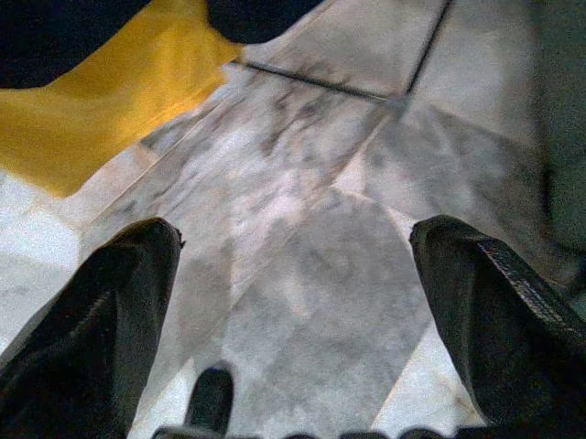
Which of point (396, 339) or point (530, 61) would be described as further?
point (530, 61)

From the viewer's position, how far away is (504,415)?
0.06 meters

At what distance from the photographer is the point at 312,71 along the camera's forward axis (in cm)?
88.8

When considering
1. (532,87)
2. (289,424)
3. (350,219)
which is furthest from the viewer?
(532,87)

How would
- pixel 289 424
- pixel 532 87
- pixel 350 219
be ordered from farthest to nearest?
pixel 532 87 > pixel 350 219 > pixel 289 424

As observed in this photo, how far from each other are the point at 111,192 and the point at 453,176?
0.73 metres

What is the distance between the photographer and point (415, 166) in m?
0.82

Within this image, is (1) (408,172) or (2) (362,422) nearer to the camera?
(2) (362,422)

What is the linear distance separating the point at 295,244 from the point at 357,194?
0.17m

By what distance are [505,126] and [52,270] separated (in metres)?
1.01

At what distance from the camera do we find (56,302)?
0.208 feet

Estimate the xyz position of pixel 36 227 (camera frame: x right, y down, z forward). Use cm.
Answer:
(-48.6, 2.1, 70.4)

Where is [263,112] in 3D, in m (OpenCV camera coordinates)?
(-0.066, -0.235, 0.838)

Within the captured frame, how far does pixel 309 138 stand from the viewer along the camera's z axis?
0.82 meters

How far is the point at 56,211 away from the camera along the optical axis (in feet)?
2.35

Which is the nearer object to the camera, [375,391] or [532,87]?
[375,391]

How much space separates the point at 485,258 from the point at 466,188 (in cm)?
83.0

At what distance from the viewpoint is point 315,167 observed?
79.5 cm

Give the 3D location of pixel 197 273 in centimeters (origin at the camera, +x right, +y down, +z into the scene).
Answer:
(-17.7, 10.7, 69.3)

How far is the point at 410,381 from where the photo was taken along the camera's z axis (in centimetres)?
65.6

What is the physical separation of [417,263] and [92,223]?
29.12 inches

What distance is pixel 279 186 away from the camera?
0.77 meters

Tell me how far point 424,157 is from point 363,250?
269mm
